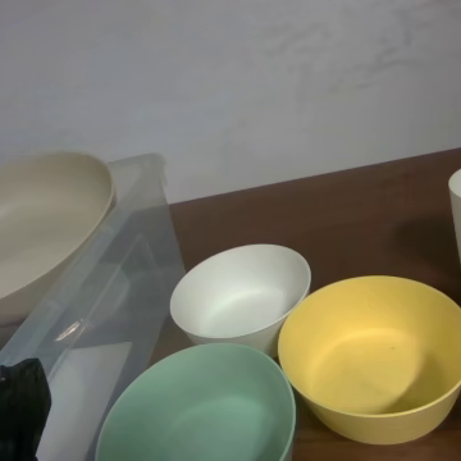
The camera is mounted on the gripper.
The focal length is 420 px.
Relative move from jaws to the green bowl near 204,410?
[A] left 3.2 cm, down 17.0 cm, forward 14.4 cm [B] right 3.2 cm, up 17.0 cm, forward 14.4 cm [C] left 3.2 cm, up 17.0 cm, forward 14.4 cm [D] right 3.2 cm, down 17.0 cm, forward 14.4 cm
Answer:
[A] left 3.2 cm, down 17.0 cm, forward 14.4 cm
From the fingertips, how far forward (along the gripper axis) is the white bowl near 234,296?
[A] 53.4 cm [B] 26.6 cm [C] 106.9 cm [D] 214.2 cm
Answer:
[B] 26.6 cm
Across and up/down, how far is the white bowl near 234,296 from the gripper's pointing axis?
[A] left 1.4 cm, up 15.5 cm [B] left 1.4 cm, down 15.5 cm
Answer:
[B] left 1.4 cm, down 15.5 cm
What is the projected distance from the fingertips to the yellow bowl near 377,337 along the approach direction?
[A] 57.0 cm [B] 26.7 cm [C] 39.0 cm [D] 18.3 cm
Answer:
[D] 18.3 cm
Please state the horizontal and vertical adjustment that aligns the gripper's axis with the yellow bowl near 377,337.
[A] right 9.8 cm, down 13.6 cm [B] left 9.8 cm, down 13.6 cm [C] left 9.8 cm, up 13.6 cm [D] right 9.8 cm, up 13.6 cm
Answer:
[A] right 9.8 cm, down 13.6 cm
